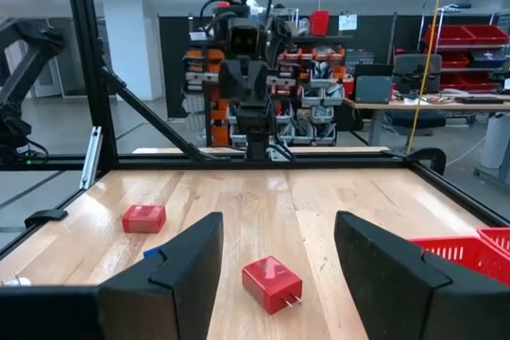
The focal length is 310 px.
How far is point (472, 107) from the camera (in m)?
2.104
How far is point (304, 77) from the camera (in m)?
2.231
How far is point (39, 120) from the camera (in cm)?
414.3
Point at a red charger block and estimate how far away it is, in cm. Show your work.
Location: (271, 283)
Opposite edges: (253, 263), (290, 302)
Size in pixels = sqrt((290 - 253)^2 + (302 - 263)^2) = 54 px
True size: about 6.1 cm
Depth = focal length * true size / size in pixels = 310 * 6.1 / 54 = 35.0 cm
